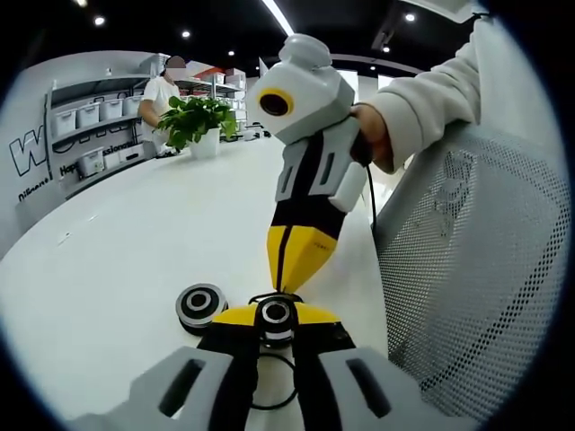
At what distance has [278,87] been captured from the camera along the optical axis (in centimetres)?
11.1

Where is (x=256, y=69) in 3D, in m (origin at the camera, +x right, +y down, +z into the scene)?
(-0.741, -4.150, 4.045)

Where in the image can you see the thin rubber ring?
[270,294]

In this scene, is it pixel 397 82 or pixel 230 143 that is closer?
pixel 397 82

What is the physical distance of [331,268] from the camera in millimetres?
184

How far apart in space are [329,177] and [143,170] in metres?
0.914

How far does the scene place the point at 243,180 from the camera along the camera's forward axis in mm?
435

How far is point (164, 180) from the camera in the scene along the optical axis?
1.590 feet

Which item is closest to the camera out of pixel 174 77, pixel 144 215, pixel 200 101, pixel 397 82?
pixel 397 82

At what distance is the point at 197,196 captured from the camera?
0.361m

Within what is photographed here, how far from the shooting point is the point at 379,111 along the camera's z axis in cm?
14.7

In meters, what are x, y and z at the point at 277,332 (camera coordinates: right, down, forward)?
(-0.004, 0.075, 0.110)

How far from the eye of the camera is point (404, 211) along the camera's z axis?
0.214 metres

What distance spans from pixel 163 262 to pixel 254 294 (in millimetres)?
120

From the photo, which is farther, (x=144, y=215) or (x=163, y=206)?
(x=163, y=206)

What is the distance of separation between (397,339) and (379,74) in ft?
19.952

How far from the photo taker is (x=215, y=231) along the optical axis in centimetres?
24.8

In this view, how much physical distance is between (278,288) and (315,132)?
0.125m
